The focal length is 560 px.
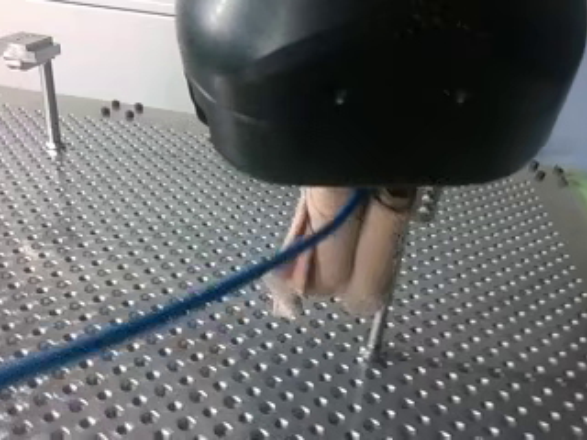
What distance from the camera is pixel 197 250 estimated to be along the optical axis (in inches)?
17.84

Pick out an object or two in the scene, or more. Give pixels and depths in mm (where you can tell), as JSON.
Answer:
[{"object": "perforated metal bench", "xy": [107, 211], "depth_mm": 494}, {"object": "thin blue cable", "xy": [151, 318]}, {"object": "clip", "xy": [46, 101], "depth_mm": 572}, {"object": "slim metal post", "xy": [378, 321], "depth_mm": 348}]

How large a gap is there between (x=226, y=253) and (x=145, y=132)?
10.58 inches

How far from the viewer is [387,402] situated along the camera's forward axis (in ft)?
1.08

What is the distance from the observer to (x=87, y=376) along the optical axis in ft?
1.08

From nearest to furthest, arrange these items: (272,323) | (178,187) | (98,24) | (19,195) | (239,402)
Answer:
(239,402), (272,323), (19,195), (178,187), (98,24)

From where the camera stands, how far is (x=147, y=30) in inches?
44.45

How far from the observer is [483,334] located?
1.300 ft

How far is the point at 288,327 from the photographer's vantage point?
38.0cm

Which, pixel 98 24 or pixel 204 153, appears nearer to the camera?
pixel 204 153

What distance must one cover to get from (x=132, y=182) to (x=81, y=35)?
0.74 m

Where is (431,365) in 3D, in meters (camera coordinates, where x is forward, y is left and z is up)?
(0.368, -0.093, -0.098)

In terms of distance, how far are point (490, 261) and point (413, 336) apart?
144 mm

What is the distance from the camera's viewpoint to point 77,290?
1.298 ft

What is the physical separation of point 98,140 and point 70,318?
0.30 metres

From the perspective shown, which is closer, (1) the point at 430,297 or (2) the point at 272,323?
(2) the point at 272,323

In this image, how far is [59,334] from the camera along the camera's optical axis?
35.6cm

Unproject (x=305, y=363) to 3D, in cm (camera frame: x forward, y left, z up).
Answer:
(35.5, -0.8, -9.2)
